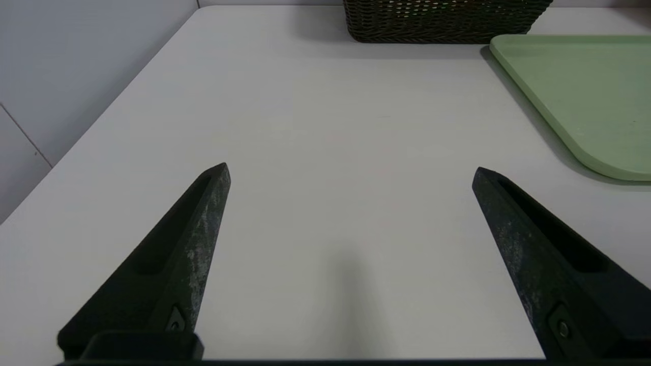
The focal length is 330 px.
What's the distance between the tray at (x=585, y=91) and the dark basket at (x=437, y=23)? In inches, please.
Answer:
7.2 in
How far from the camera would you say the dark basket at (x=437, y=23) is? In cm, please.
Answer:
40.7 cm
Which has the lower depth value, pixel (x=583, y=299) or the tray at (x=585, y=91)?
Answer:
Pixel (x=583, y=299)
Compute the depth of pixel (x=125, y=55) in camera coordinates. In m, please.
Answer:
0.377 m
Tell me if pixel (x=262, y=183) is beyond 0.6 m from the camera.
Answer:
No
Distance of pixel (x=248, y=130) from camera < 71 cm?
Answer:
Yes
